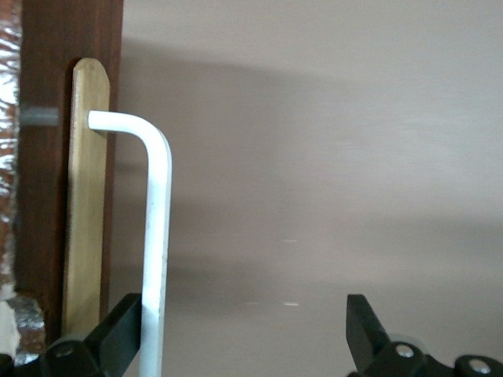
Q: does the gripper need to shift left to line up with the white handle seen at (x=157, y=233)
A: yes
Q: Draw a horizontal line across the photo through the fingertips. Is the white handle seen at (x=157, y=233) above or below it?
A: above
